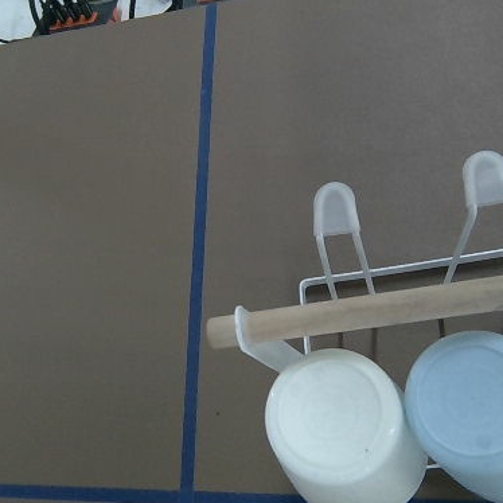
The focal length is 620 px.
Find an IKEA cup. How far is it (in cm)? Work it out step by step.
Location: (346, 448)
Edges: (283, 467), (402, 407)
Size in pixels = √((402 − 283)² + (467 − 407)²) = 133 px
Physical size ≈ 5.4 cm
Depth = focal length × physical size / size in pixels = 620 × 5.4 / 133 = 25.2 cm
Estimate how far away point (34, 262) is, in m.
0.514
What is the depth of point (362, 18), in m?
0.485
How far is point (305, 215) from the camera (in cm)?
45.6
